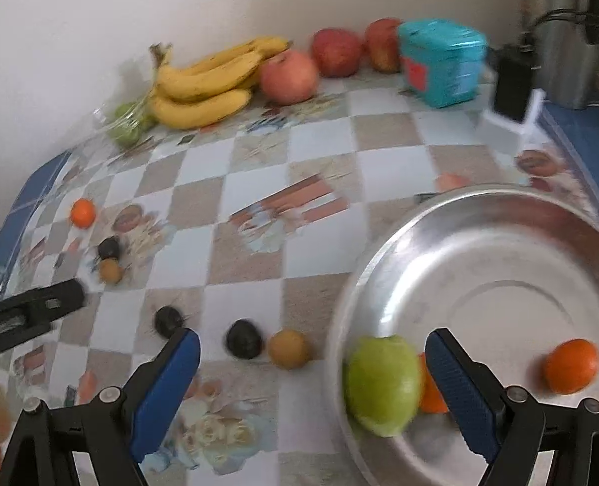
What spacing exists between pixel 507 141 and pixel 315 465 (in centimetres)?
30.7

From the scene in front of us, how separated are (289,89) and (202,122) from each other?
0.411 feet

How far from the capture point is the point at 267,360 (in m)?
0.19

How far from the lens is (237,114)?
372mm

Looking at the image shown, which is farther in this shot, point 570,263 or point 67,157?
point 67,157

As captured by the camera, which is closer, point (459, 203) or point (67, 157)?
point (459, 203)

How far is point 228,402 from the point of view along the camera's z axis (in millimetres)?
182

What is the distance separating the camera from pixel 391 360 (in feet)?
0.42

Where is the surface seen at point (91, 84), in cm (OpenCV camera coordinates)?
(-41.4, -31.5, 44.0)

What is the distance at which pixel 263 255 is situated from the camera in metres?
0.24

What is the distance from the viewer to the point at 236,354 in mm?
188

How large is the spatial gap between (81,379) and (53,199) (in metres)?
0.38

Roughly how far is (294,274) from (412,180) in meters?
0.13

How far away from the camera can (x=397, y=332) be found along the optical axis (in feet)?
0.59

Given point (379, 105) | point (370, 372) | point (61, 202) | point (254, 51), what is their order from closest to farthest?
point (370, 372) → point (379, 105) → point (254, 51) → point (61, 202)

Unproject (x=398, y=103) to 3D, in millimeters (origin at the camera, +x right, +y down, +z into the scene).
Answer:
(111, -159, 307)

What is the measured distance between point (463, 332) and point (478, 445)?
122 millimetres

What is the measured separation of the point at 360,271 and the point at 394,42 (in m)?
0.32

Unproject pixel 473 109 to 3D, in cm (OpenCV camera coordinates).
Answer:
(19.5, -15.2, 27.9)

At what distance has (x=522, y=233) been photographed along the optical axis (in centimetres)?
18.1

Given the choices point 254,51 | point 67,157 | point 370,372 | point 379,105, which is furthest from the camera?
point 67,157

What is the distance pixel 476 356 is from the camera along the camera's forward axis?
0.16 metres

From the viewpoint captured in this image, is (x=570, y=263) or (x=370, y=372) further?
(x=570, y=263)
